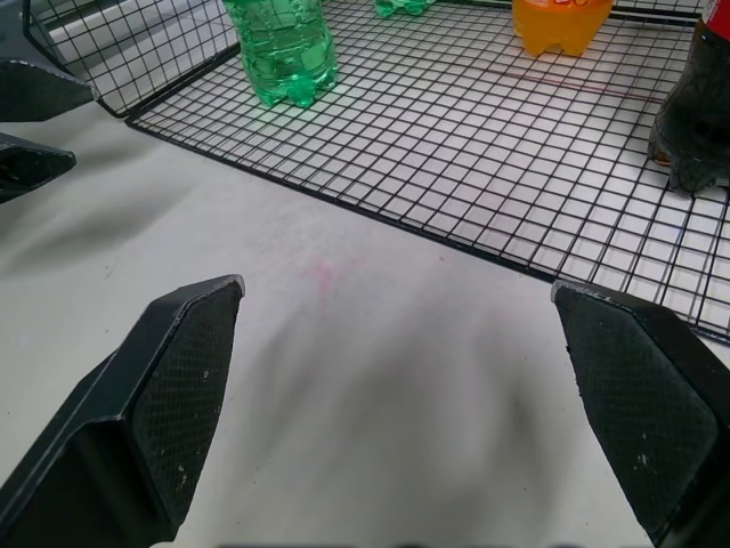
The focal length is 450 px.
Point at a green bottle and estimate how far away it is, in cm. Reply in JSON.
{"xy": [288, 46], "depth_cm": 27.2}
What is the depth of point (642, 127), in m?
0.24
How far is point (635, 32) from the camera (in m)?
0.31
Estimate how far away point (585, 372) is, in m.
0.09
